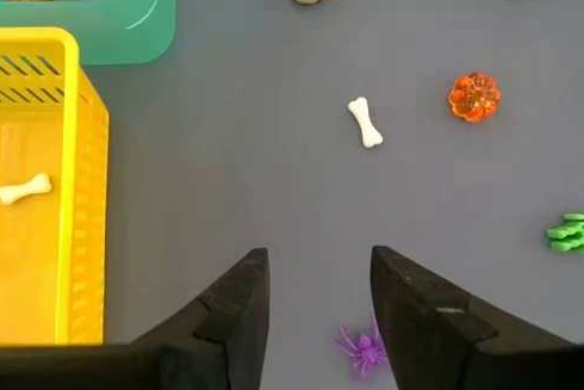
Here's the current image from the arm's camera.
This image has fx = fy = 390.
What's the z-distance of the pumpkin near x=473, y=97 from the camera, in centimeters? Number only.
19.0
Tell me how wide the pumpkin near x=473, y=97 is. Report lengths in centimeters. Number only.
2.3
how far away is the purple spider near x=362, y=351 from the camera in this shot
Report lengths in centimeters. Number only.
18.9
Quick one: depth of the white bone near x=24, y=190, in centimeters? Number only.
19.0
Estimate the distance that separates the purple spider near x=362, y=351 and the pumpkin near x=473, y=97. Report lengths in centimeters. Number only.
13.7
